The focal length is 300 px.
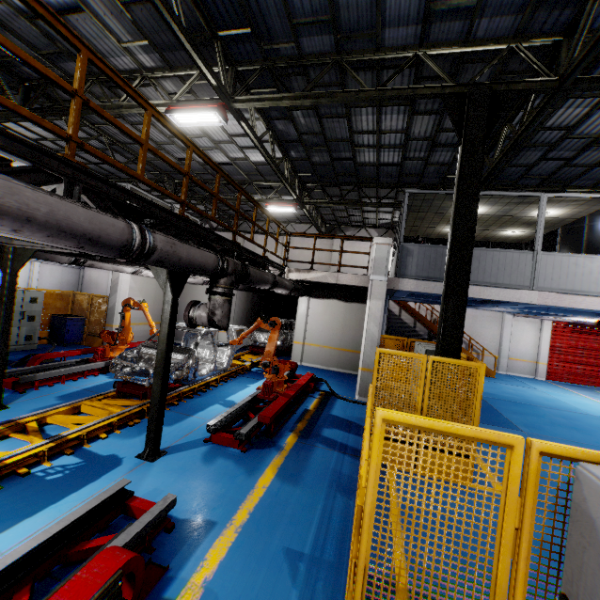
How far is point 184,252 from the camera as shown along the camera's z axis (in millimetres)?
4512

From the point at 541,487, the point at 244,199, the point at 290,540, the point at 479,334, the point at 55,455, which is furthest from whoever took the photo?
the point at 479,334

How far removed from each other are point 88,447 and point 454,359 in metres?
6.82

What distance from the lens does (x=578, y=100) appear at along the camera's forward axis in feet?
26.1

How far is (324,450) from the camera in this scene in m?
6.20

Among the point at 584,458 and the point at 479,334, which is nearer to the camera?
the point at 584,458

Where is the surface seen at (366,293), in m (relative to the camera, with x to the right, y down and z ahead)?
(3.06, -0.28, 13.88)

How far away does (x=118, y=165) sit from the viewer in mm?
3939

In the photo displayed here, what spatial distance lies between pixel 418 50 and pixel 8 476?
36.3 feet

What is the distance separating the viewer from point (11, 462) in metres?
4.27

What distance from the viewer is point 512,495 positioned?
2.00m

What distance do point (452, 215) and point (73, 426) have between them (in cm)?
887

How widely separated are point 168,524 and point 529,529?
3.78 metres

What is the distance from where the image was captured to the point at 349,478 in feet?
17.4

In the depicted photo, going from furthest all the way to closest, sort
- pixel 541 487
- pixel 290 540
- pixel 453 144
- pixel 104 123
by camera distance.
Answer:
pixel 104 123
pixel 453 144
pixel 541 487
pixel 290 540

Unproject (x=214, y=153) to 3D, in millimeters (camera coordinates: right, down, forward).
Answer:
(-3854, -6620, 13625)

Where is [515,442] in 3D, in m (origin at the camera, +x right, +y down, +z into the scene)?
(1.44, 0.95, 2.01)

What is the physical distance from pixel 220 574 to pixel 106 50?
1186 centimetres

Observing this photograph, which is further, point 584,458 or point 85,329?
point 85,329

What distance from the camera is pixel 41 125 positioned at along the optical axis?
3045 mm

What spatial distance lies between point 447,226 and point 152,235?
506 inches

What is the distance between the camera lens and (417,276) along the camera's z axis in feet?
32.8

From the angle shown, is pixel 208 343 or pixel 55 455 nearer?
pixel 55 455
